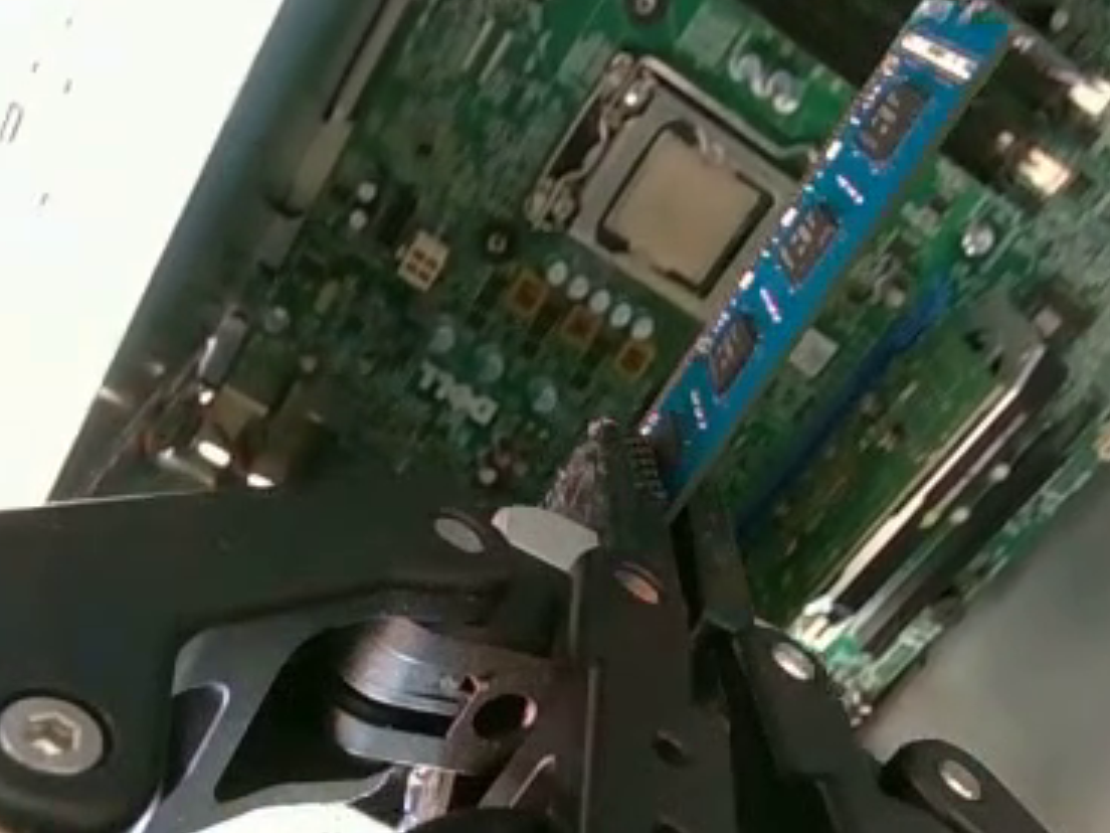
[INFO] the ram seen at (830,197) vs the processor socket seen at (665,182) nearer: The ram
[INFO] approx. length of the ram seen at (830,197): 0.06 m
